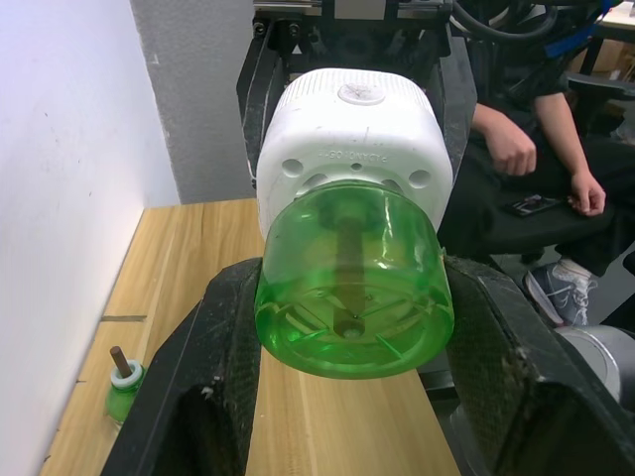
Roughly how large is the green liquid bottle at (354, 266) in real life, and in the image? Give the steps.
Actual span ~ 4.4 cm
Endpoints: (354, 181), (354, 378)
Span in pixels = 378 - 181 = 197 px
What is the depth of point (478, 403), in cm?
7.0
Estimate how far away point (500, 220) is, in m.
0.903
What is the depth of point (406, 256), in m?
0.076
